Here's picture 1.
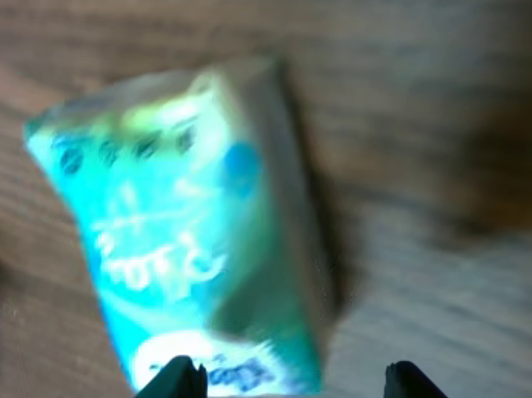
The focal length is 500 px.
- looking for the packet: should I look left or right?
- left
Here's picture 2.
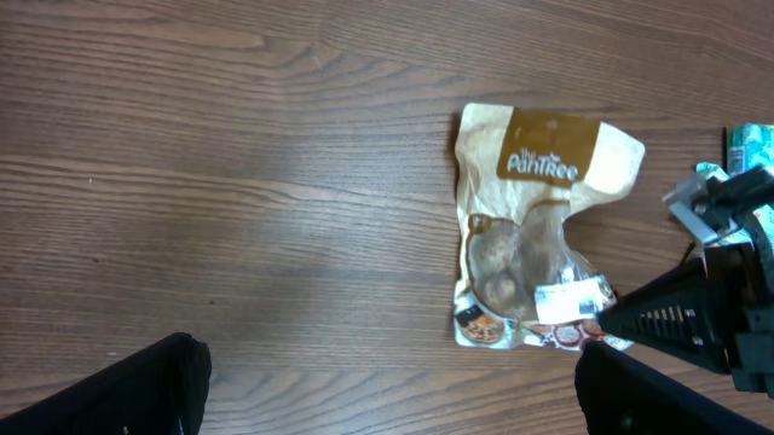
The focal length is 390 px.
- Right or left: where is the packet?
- right
